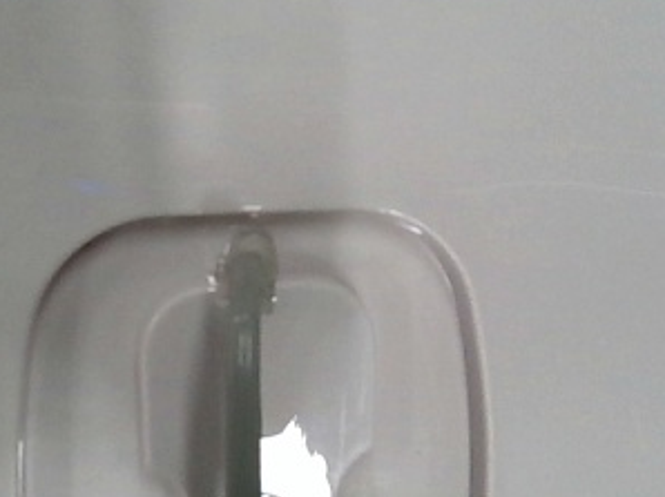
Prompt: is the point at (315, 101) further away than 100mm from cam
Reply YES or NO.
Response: YES

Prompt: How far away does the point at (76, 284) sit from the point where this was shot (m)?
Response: 0.164m

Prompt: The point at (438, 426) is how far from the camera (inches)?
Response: 7.2in

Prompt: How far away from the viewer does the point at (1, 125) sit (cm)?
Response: 15.6cm

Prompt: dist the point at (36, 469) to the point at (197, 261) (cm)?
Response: 5.2cm

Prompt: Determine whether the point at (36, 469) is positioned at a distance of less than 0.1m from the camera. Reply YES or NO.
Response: NO

